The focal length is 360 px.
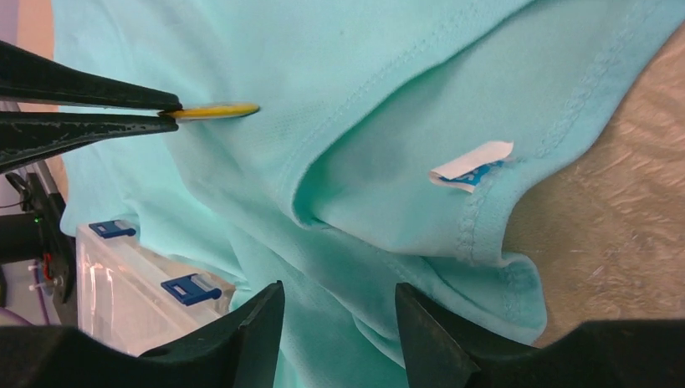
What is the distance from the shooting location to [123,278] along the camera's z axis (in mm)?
267

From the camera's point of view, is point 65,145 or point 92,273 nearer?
point 65,145

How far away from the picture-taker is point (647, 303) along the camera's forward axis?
0.352 ft

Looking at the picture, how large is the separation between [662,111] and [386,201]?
0.085 meters

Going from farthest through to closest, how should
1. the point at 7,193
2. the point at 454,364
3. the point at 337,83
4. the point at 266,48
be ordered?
the point at 7,193 > the point at 266,48 > the point at 337,83 > the point at 454,364

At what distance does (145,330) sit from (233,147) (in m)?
0.204

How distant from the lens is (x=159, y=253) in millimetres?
254

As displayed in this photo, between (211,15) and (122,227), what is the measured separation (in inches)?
7.16

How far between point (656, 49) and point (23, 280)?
0.834m

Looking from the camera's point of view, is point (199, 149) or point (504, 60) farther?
point (199, 149)

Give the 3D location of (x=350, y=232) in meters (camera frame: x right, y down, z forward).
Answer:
(0.003, 0.015, 0.138)

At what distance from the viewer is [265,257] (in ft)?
0.590

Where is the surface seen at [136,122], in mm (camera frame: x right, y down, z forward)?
(-76, -26, 133)

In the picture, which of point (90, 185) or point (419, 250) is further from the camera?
point (90, 185)

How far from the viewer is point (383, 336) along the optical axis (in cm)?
15.2

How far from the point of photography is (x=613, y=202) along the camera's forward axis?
0.111 meters

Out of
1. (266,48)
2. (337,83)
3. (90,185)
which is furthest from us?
(90,185)

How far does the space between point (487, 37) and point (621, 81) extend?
0.041 m

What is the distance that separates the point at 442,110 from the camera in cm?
12.5

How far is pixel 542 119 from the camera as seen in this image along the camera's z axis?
0.114m

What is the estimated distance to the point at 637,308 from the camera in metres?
0.109

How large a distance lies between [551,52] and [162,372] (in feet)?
0.424

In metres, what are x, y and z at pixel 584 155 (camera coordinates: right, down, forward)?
(0.077, -0.012, 0.114)
